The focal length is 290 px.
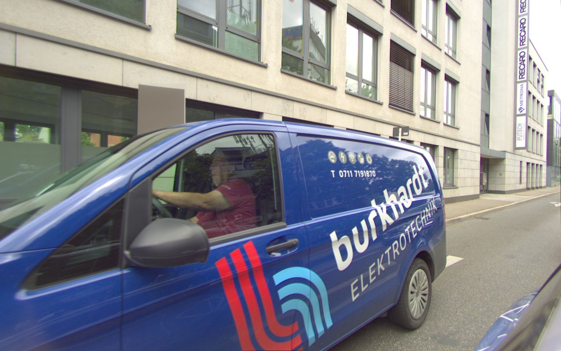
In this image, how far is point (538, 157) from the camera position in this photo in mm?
31083

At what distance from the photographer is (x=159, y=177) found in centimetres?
140

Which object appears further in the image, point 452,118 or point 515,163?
point 515,163

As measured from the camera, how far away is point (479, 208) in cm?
1246

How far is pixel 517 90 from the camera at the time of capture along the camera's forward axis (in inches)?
964

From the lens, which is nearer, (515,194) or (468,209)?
(468,209)

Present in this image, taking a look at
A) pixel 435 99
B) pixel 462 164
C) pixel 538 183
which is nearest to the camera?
pixel 435 99

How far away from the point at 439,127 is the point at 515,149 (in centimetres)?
1598

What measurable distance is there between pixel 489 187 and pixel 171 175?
28599mm

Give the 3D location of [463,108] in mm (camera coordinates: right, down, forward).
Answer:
(10311, -3381, 15998)

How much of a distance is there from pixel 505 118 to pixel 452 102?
35.5ft

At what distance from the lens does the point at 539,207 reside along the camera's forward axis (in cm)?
1379

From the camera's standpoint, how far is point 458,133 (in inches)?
609

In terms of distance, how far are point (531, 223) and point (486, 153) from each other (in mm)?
12332

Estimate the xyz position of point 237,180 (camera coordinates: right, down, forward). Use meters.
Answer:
(-0.28, 0.06, 2.10)

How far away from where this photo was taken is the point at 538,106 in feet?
103

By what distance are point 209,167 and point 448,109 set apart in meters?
16.7

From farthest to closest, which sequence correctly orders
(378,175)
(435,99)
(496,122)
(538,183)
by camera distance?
1. (538,183)
2. (496,122)
3. (435,99)
4. (378,175)

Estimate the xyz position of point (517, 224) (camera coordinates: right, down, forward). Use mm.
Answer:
(7553, 1576, 9094)

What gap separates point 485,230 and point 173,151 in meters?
9.33

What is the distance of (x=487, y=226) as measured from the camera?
29.1 ft

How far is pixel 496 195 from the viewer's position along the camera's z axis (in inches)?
774

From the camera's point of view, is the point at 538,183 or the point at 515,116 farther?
the point at 538,183
